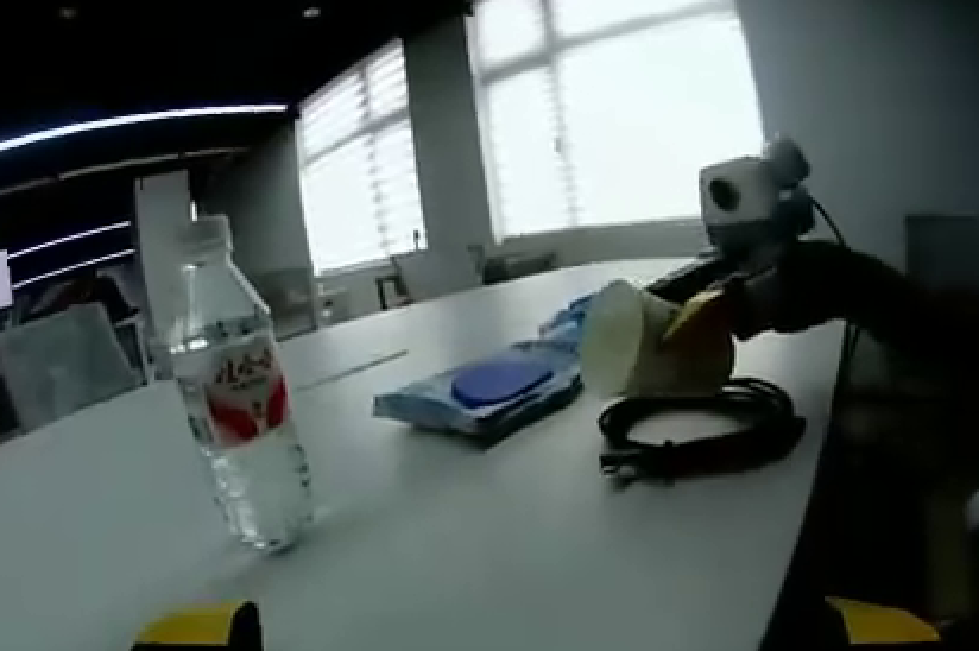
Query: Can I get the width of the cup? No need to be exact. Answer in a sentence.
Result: From the image, the width of the cup is estimated at 57 millimetres.
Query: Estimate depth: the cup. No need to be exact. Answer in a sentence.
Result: The distance between the camera and the cup comes out to 297 millimetres.
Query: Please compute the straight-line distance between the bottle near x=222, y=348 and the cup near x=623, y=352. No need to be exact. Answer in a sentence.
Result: The distance separating the bottle near x=222, y=348 and the cup near x=623, y=352 is roughly 219 millimetres.
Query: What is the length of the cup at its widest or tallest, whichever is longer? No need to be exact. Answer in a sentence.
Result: Based on the photo, the length of the cup is estimated at 97 millimetres.
